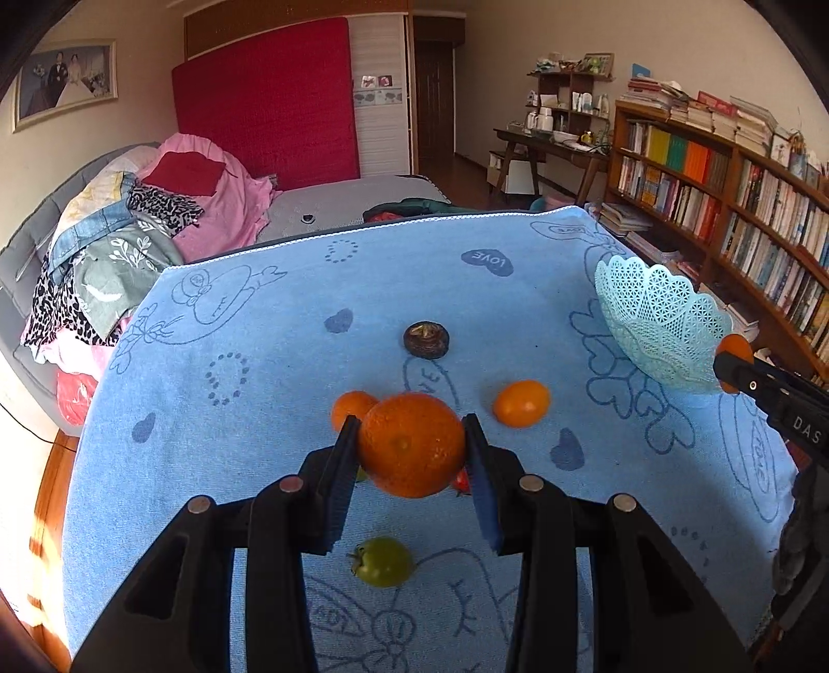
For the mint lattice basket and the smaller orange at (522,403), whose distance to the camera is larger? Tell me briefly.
The more distant is the mint lattice basket.
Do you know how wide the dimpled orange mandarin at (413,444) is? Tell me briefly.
Best guess: 3.5 cm.
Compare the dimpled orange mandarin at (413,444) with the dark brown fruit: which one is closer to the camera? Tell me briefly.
The dimpled orange mandarin is nearer.
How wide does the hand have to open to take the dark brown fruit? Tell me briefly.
I'd say 4.1 cm.
